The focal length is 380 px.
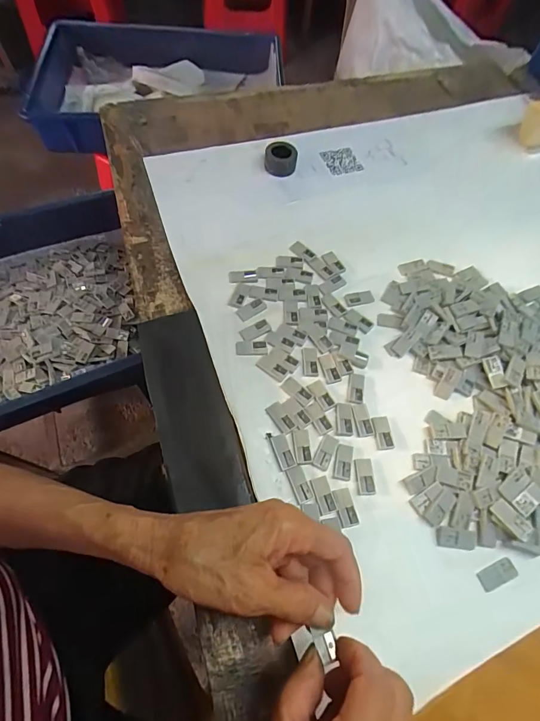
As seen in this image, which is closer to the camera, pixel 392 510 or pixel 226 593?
pixel 226 593

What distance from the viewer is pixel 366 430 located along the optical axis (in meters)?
0.322

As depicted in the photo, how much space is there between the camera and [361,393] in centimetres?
33.5

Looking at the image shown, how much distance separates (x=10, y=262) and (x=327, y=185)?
49.4 centimetres

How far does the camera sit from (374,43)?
660 mm

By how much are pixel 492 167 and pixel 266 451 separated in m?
0.455

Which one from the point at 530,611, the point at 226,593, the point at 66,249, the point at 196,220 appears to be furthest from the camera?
the point at 66,249

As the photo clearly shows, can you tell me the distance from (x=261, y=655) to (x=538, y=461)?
25.8 centimetres

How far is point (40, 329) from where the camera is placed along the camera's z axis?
0.514 metres

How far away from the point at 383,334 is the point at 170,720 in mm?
476

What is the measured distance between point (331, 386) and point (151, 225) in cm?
26.4

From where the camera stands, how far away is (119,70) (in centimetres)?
81.4

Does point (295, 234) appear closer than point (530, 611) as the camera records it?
No

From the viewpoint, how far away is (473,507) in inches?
11.60

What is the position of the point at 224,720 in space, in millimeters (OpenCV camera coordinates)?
(-28, 225, 238)

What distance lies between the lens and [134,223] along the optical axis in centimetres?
42.1

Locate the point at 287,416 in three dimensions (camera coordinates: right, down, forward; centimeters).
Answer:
(1.4, 4.7, 32.1)

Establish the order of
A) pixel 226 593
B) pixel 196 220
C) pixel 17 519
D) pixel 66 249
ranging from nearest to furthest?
pixel 226 593 → pixel 17 519 → pixel 196 220 → pixel 66 249

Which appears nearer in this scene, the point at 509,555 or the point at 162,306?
the point at 509,555

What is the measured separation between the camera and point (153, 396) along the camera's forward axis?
0.318 m

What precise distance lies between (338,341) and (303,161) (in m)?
0.239

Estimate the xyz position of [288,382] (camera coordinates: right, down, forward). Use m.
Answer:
(0.016, 0.019, 0.337)

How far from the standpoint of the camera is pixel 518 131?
1.638ft
